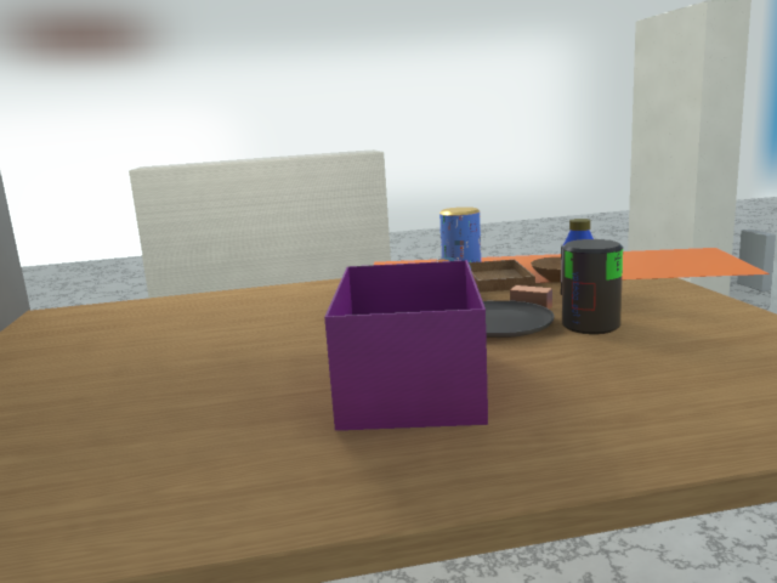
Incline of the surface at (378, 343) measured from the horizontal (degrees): 90
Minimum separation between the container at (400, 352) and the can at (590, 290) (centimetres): 14
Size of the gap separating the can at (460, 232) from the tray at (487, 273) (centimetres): 1
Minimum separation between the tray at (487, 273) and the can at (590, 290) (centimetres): 17
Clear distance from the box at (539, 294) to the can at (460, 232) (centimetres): 22
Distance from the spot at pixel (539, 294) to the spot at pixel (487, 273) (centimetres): 23
